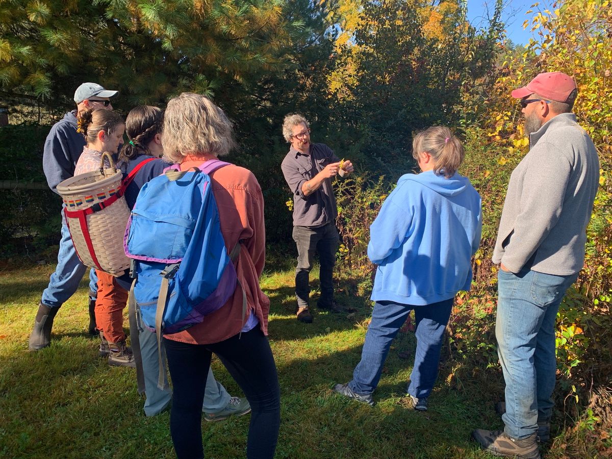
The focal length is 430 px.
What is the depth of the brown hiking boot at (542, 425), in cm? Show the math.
Edge pixels: (495, 409), (550, 432)
Real span ≈ 35.5 cm
Span in pixels = √((550 − 495)² + (432 − 409)²) = 60 px
Distance = focal length × real span / span in pixels = 430 × 35.5 / 60 = 254.4 cm
